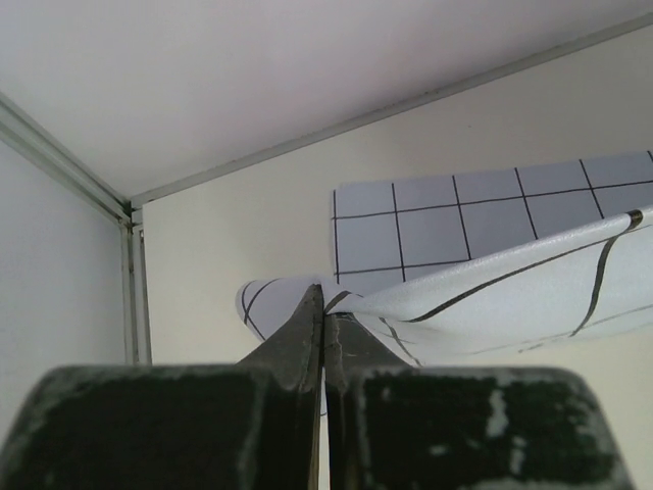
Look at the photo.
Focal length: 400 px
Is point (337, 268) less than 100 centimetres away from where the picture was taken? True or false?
true
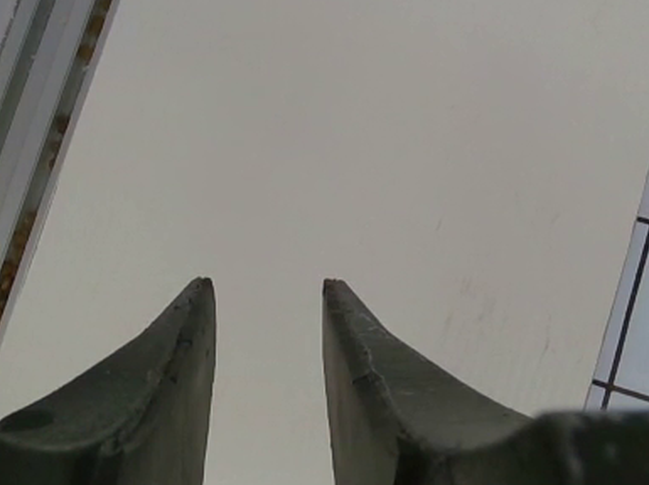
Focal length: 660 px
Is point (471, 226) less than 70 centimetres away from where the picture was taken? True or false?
true
